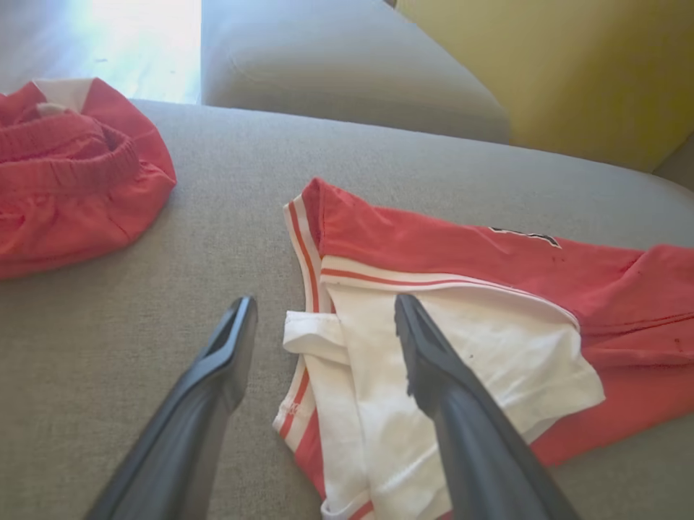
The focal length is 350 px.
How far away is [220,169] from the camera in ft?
0.894

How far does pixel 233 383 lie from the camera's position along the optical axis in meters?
0.078

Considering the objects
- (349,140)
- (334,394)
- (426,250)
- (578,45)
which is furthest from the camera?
(578,45)

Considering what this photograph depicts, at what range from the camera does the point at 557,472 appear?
7.28 inches

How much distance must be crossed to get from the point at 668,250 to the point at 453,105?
46.3cm

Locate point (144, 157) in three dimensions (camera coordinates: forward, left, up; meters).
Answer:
(0.229, 0.135, 0.069)

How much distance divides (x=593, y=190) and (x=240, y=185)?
1.341 ft

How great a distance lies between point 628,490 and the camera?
0.191 m

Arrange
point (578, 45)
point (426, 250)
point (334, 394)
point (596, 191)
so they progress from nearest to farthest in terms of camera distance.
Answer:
point (334, 394), point (426, 250), point (596, 191), point (578, 45)

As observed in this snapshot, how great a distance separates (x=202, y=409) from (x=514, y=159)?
456 millimetres

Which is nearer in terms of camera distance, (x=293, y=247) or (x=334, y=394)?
(x=334, y=394)

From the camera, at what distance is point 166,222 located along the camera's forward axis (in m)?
0.221

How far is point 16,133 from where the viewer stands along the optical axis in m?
0.185

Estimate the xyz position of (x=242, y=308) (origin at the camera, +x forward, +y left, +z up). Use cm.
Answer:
(9.5, 2.9, -1.3)

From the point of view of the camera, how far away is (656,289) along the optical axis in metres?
0.284

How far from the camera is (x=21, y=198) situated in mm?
151

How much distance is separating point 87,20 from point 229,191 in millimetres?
1717

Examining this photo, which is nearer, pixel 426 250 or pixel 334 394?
pixel 334 394

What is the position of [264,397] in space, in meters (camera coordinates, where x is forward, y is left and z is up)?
(0.166, 0.040, -0.067)

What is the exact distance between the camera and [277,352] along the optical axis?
0.182 metres

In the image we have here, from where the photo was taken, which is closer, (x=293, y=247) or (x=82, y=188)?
(x=82, y=188)

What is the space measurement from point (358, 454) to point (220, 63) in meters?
0.638

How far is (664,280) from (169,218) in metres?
0.385
